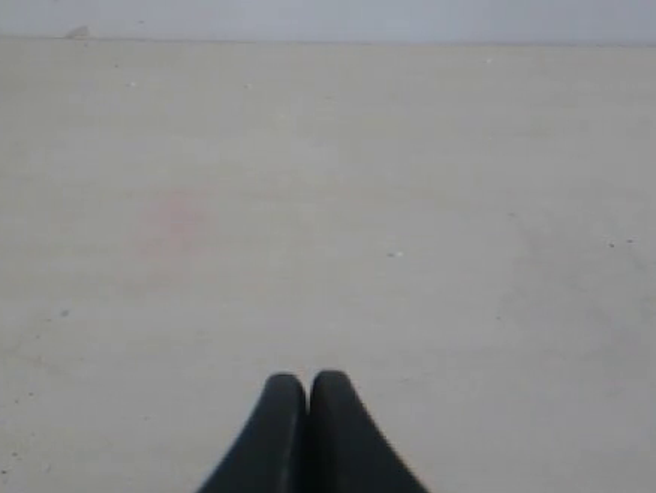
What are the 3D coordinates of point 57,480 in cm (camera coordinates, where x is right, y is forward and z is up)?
(-10.8, 29.8, -9.3)

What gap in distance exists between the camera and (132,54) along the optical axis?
655 mm

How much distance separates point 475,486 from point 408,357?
7.4 centimetres

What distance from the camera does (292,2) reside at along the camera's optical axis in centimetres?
64.2

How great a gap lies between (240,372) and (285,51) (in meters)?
0.396

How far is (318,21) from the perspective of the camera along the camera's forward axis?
2.145 ft

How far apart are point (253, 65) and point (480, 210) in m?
0.276

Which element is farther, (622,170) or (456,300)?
(622,170)

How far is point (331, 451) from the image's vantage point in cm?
9.2

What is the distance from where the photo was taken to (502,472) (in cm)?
30.5

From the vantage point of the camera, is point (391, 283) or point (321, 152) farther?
point (321, 152)

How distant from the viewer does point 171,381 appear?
34.2 cm

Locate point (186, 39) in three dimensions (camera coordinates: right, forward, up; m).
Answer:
(-0.129, 0.667, 0.188)

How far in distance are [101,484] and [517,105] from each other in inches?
16.82

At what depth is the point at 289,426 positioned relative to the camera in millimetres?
97

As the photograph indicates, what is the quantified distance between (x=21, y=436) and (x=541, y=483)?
0.216 metres

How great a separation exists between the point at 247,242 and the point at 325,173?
0.306ft

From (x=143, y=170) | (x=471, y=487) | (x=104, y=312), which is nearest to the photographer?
(x=471, y=487)

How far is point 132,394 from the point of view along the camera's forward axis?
1.097ft

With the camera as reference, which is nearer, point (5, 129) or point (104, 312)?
point (104, 312)

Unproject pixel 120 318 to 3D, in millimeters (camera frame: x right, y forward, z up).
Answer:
(-106, 376, -37)

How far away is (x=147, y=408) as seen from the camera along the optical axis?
328 mm

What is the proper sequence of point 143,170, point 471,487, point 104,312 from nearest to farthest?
point 471,487
point 104,312
point 143,170
